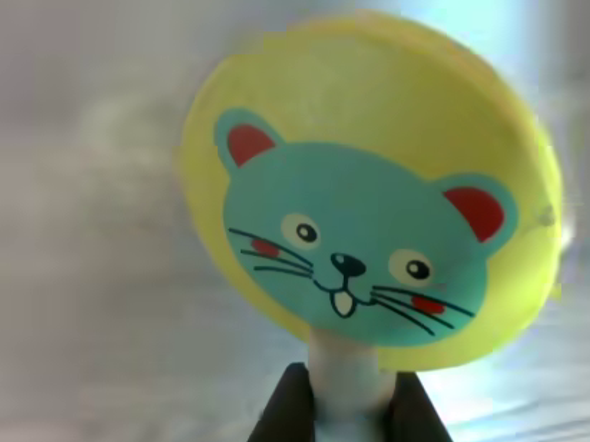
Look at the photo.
Q: Could you work out the distance between the point at x=241, y=212 and the point at x=423, y=358? Report lengths in inches. Format: JSON
A: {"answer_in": 1.5}
Q: I'd like to know which is nearer the camera: the point at x=423, y=358 or the point at x=231, y=33. Format: JSON
A: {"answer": "point at x=423, y=358"}
Q: Let me know the depth of the point at x=315, y=236. Report lengths in inches. Format: JSON
A: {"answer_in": 2.8}
